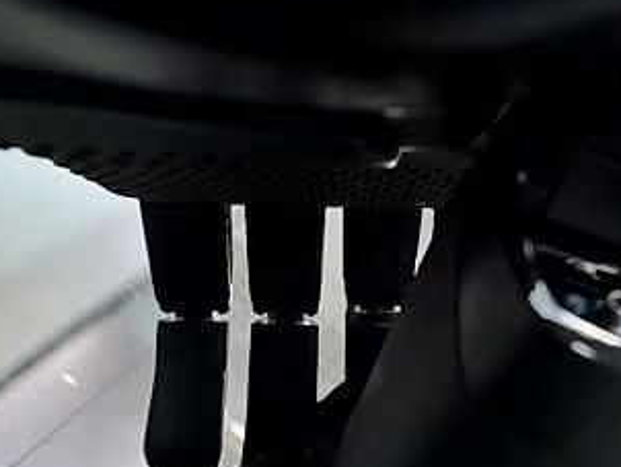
i need the depth for the spot at pixel (459, 400)
No need to be exact.
Answer: 0.06 meters.
Which is nearer in depth, the spot at pixel (373, 149) or the spot at pixel (256, 182)?
Answer: The spot at pixel (373, 149).
Estimate the camera's range to the spot at pixel (288, 184). No need to be exact.
Answer: 0.09 meters.
The spot at pixel (414, 321) closer than 0.2 meters to the lens?
Answer: Yes.
Find the depth of the spot at pixel (321, 95). No need to be exact.
Answer: 0.06 meters.
